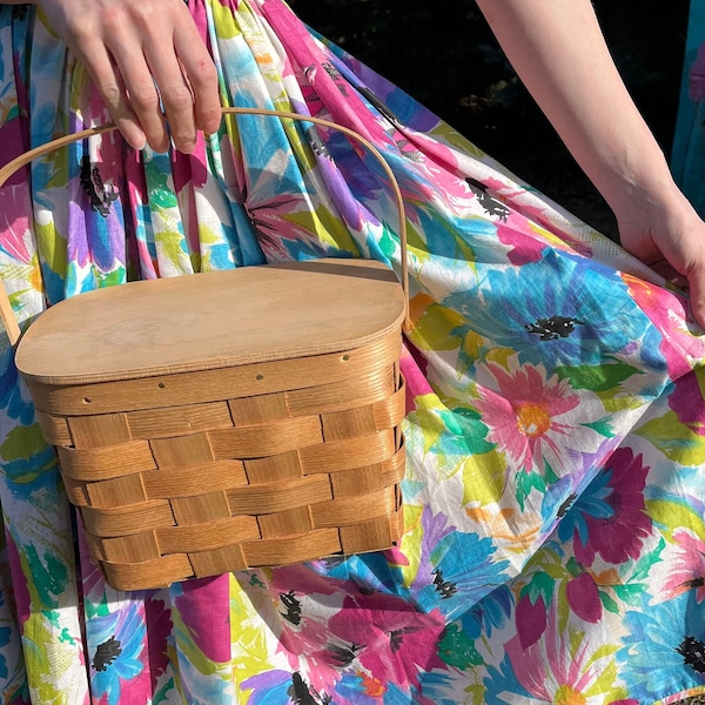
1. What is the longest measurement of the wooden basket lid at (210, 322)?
220 millimeters
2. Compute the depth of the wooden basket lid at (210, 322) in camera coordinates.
761 millimeters
